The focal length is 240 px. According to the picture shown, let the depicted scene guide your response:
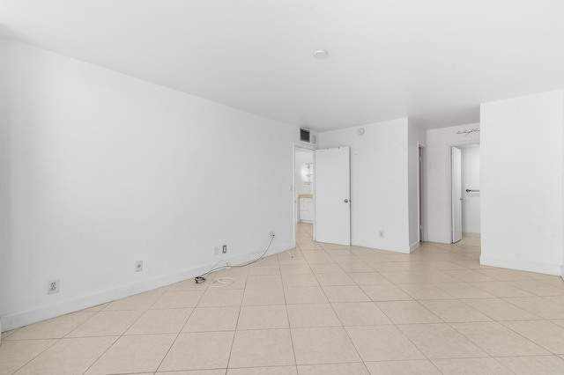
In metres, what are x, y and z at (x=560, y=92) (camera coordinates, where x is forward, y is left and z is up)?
(3.24, -3.70, 1.26)

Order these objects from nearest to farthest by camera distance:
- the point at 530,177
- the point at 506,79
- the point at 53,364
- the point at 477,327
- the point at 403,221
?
the point at 53,364
the point at 477,327
the point at 506,79
the point at 530,177
the point at 403,221

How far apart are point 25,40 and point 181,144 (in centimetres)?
159

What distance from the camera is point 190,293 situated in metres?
2.81

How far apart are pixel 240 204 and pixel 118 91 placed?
7.02ft

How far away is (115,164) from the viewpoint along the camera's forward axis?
105 inches

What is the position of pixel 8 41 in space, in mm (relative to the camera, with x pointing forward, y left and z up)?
(2096, 2353, 1254)

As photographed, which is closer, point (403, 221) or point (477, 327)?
point (477, 327)

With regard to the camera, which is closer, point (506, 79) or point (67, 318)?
point (67, 318)

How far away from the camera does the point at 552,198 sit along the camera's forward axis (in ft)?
10.8

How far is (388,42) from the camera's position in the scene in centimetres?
214

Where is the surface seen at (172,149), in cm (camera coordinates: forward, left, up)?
(313, 141, 49)

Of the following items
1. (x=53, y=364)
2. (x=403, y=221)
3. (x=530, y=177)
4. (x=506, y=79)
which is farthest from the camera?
(x=403, y=221)

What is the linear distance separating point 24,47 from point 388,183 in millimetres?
5100

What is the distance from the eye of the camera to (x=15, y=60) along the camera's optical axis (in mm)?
2127

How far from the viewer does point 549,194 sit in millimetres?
3318

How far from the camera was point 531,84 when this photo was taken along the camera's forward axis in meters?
3.06

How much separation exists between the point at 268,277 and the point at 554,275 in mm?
3845

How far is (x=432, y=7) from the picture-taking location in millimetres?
1726

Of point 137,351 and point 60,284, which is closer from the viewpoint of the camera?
point 137,351

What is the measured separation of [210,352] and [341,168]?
4.12 meters

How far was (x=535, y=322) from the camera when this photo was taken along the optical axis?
2.14 metres

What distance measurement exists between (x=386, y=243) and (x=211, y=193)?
11.1ft
